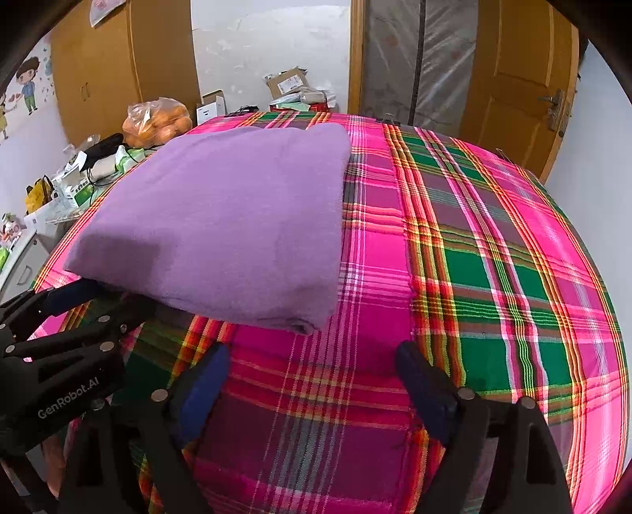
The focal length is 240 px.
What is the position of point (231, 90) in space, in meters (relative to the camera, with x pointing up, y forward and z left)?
(1.169, 1.113, 0.517)

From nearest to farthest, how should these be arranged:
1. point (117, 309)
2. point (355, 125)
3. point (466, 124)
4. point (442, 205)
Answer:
1. point (117, 309)
2. point (442, 205)
3. point (355, 125)
4. point (466, 124)

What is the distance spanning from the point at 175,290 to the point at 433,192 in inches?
9.66

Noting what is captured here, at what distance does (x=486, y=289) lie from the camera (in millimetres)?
145

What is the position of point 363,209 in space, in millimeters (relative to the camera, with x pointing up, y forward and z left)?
(57, 196, -42)

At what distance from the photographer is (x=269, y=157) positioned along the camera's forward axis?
0.180m

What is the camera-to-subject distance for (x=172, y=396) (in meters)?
0.066

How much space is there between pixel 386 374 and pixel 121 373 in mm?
126

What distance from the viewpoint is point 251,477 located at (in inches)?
3.16

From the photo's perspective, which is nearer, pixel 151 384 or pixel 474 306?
pixel 151 384

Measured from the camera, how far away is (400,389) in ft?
0.352

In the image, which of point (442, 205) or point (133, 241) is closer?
point (133, 241)

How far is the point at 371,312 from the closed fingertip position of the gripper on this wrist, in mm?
36

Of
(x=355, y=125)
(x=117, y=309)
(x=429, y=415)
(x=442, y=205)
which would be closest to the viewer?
(x=429, y=415)

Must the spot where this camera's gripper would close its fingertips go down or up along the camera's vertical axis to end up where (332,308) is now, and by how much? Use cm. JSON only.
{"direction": "up", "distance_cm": 2.2}

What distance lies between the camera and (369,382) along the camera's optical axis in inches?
4.35

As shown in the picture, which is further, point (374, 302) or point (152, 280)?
point (374, 302)

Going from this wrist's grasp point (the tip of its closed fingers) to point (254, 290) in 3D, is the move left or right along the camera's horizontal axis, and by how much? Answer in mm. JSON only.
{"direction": "left", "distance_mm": 28}

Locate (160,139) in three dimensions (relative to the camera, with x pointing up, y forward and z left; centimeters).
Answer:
(53.4, 68.4, 59.3)

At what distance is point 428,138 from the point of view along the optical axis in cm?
34.6

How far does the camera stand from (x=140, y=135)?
63.1 cm

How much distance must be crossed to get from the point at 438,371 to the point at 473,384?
4.8cm

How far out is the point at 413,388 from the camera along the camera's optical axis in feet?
0.295

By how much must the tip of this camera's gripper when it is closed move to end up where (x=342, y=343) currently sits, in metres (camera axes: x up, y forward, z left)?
(0.002, -0.005, -0.014)

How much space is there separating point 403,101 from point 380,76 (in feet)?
0.791

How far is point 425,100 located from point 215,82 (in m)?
1.402
